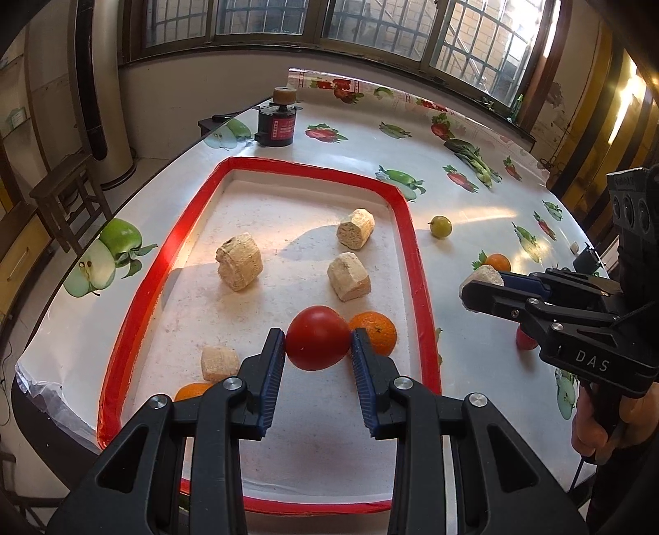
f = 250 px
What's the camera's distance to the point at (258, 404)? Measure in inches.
Looks like 2.8 in.

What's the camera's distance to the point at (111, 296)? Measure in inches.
Looks like 6.4 in.

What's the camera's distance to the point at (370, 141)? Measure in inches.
Looks like 16.6 in.

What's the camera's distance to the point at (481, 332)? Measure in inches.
Looks like 8.1 in.

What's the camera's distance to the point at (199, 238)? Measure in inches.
Looks like 8.5 in.

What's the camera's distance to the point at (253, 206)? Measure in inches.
Looks like 10.0 in.

